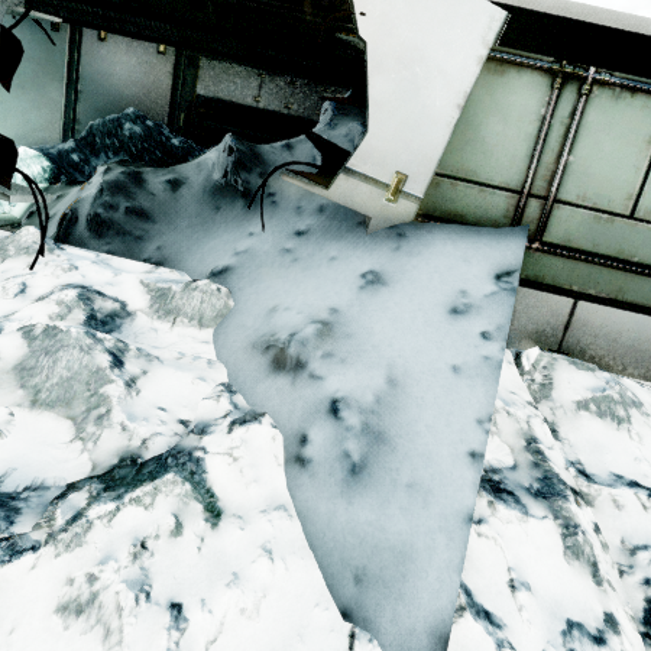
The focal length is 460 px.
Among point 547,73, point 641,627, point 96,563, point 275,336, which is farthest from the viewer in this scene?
point 547,73

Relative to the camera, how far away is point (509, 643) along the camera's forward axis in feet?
6.49

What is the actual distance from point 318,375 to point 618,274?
2.92 metres

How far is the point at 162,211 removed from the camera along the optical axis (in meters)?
5.06

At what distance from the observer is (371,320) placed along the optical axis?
3.23 m

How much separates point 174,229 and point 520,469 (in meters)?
3.90

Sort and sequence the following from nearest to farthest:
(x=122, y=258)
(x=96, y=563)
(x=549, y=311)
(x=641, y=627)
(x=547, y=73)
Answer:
(x=96, y=563), (x=641, y=627), (x=547, y=73), (x=549, y=311), (x=122, y=258)

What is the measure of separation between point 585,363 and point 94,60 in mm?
8391

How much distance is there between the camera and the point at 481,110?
360 centimetres

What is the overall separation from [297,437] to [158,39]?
7310 millimetres

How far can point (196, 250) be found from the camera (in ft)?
15.1

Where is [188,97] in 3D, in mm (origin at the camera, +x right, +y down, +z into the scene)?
(-2271, -3817, 7396)

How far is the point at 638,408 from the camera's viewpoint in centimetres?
349

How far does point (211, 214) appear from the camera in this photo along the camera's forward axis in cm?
494

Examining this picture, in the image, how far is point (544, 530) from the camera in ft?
8.17

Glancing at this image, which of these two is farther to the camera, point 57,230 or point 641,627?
point 57,230

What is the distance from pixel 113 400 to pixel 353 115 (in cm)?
418

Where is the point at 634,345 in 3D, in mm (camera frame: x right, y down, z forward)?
(2806, 160, 4148)

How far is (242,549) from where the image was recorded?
2.13 m

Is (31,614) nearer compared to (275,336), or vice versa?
(31,614)

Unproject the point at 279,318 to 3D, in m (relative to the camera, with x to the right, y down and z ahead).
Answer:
(-0.32, -0.07, 3.40)

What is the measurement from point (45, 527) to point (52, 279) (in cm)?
227

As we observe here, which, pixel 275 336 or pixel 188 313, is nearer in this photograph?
pixel 275 336
